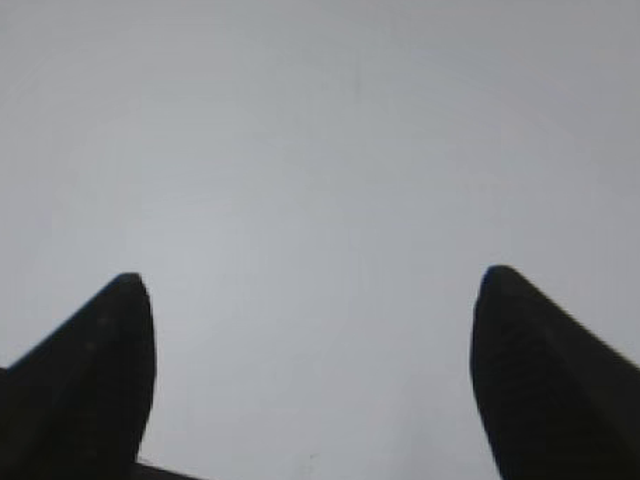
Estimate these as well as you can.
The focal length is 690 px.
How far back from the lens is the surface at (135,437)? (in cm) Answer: 11.3
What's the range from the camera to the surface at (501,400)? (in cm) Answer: 10.9
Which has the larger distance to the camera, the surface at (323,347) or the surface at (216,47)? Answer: surface at (216,47)
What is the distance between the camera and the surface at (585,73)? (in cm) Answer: 41.8
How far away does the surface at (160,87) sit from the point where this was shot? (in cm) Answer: 40.9
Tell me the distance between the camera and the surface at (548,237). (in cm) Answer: 37.2
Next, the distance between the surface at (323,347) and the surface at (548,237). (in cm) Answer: 13.5
